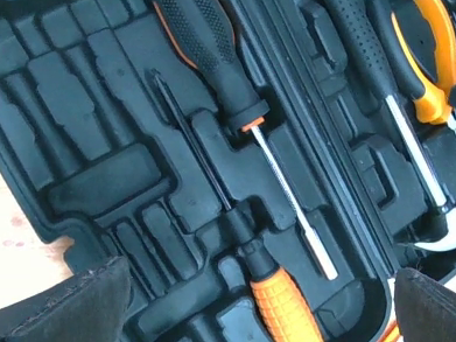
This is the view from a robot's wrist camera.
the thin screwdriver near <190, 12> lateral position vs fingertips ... 0.037 metres left
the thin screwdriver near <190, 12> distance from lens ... 0.223 metres
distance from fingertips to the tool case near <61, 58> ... 0.146 metres
